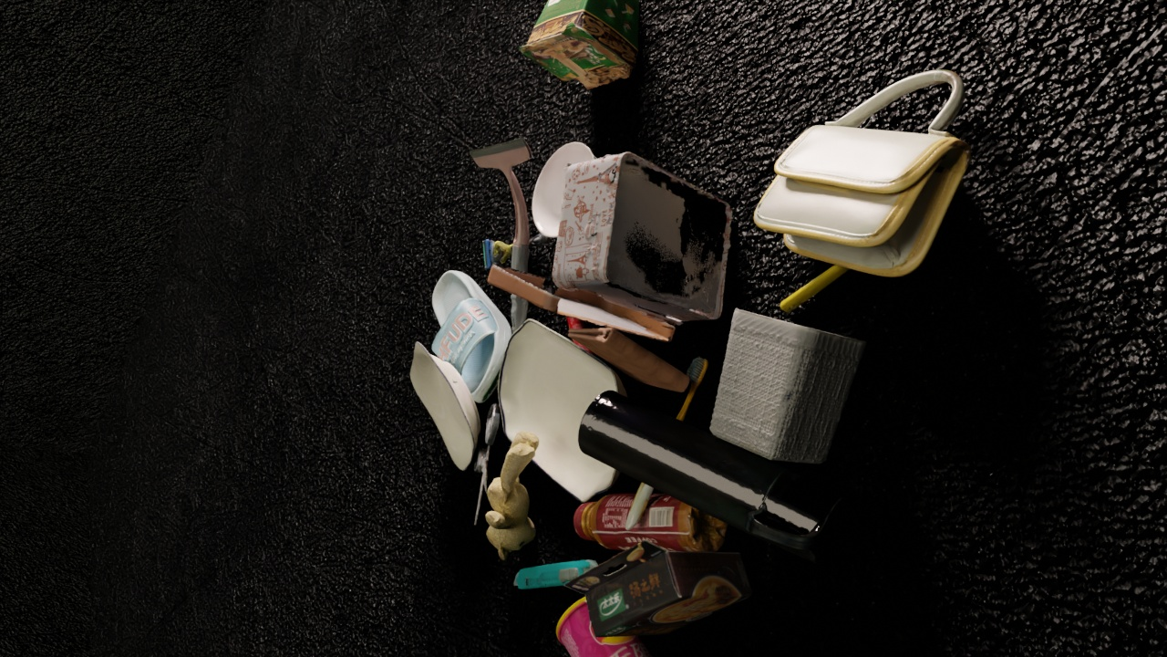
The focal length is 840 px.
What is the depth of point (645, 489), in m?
0.816
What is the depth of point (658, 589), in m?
0.735
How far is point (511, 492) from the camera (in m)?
0.952
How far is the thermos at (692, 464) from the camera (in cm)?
73.8
